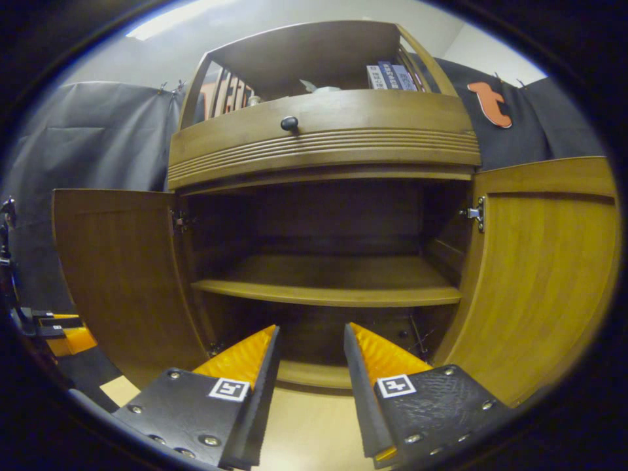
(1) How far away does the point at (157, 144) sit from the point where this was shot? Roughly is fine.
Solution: The distance between the lens and the point at (157, 144) is 66 cm.
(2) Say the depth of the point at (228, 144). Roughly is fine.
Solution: The camera depth at the point at (228, 144) is 30 cm.
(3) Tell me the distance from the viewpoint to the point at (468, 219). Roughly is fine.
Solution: The z-distance from the camera to the point at (468, 219) is 27 cm.
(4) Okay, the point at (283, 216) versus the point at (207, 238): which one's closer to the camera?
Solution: Between the point at (283, 216) and the point at (207, 238), the lens is nearest to the point at (207, 238).
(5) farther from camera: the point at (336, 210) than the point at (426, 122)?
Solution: yes
